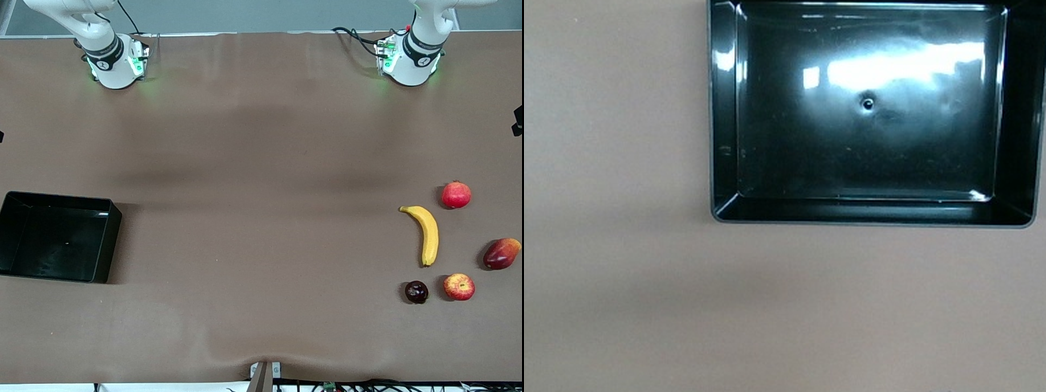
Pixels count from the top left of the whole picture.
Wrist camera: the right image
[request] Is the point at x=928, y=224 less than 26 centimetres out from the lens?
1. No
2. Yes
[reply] 1.
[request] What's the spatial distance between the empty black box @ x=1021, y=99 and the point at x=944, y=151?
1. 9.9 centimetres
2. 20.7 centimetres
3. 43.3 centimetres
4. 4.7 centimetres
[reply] 1.
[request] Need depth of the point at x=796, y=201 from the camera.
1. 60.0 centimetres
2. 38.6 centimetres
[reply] 1.
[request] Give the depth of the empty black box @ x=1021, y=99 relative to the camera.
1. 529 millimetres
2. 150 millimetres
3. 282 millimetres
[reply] 1.
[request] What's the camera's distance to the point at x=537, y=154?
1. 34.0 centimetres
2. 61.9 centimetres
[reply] 2.
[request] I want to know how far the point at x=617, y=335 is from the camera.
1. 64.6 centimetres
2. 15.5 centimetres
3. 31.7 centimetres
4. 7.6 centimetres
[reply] 1.
